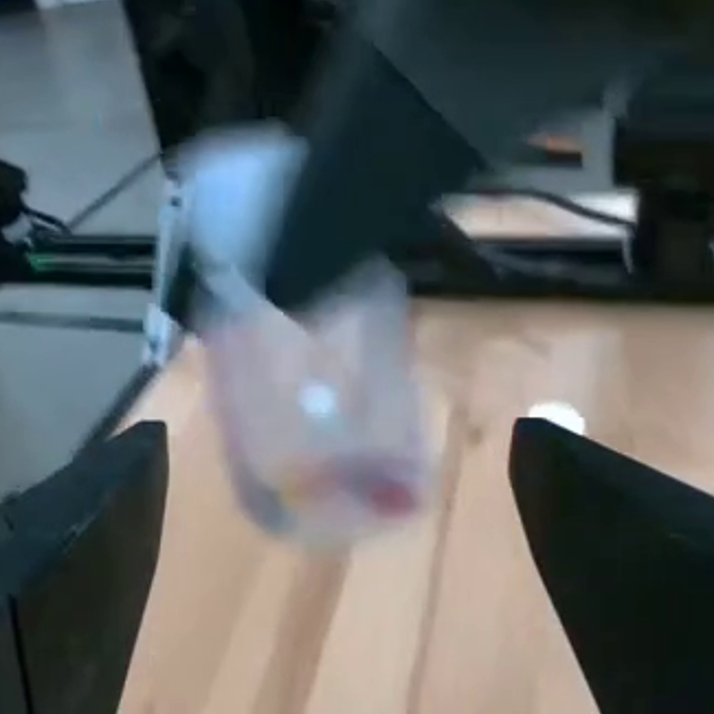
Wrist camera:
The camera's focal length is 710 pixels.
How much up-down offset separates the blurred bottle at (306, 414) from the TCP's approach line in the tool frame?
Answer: 0.3 cm up.
